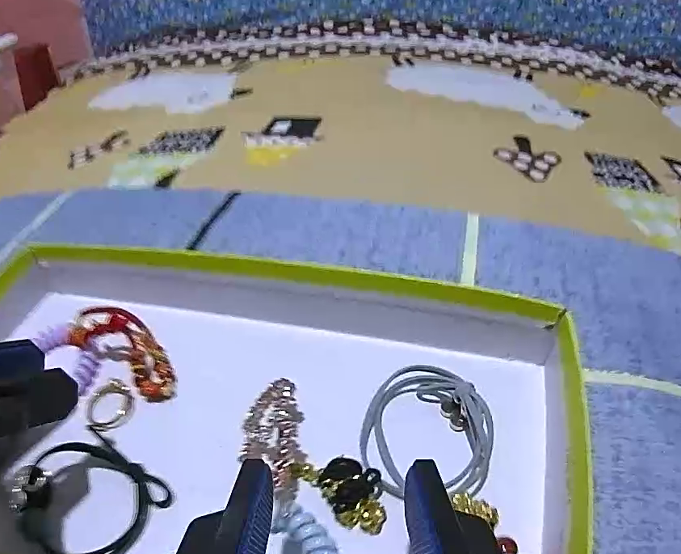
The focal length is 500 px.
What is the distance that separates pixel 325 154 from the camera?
21.56 inches

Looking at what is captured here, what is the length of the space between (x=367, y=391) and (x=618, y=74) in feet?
3.661

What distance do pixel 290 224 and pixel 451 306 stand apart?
0.414 feet

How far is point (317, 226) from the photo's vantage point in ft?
0.944

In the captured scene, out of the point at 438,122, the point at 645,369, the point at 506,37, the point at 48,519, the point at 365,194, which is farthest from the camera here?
the point at 506,37

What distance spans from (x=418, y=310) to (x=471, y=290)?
24 millimetres

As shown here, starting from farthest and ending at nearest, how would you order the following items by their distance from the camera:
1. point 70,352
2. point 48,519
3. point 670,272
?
point 670,272 → point 70,352 → point 48,519

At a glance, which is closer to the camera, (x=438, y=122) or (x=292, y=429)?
(x=292, y=429)

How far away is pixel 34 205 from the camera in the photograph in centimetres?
35.5

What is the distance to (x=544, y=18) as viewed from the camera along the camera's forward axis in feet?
3.448

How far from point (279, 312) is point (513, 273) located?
121 millimetres

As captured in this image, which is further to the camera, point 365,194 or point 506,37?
point 506,37

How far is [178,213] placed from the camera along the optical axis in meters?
0.313

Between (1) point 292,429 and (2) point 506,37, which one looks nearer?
(1) point 292,429

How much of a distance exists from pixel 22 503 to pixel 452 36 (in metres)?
1.202

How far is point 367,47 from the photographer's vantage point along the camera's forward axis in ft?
3.269

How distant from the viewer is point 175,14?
1174 mm

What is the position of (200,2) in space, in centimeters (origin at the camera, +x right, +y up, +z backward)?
(-36.2, 74.4, -114.9)

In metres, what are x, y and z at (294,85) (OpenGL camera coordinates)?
(-0.075, 0.321, -0.786)

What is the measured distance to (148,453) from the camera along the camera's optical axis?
171 millimetres

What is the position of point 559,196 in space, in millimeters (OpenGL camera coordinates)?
(220, 87, -466)

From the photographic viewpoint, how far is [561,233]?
27.9cm

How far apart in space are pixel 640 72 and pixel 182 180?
1095mm
